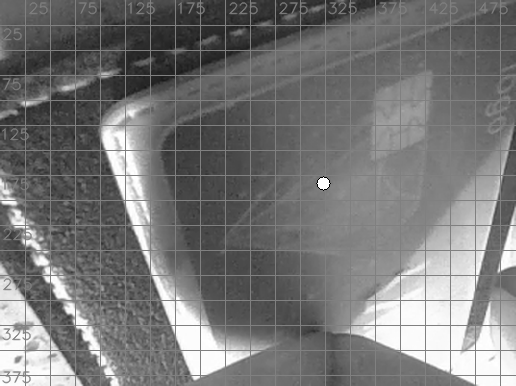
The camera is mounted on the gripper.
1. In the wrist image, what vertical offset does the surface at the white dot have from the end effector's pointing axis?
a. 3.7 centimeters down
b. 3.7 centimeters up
b.
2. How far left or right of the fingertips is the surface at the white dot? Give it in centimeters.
0.1 centimeters left
